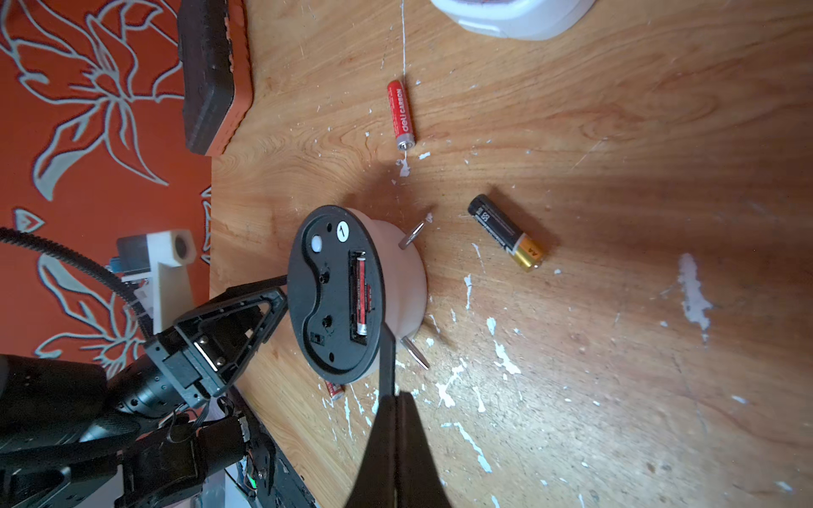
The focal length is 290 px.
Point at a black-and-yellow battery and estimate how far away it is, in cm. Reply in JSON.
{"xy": [518, 244], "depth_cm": 15.1}
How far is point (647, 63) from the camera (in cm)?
12.4
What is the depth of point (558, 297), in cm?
15.0
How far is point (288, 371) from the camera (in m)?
0.37
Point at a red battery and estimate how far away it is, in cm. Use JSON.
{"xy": [399, 106], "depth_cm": 21.1}
